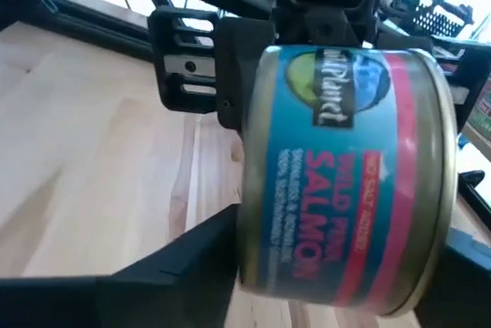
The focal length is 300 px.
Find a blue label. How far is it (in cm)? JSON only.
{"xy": [327, 197], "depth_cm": 7.1}
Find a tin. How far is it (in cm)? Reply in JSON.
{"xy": [350, 174], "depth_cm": 7.1}
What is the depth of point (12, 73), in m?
0.31
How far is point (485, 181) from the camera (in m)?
0.60
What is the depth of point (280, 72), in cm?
7.9
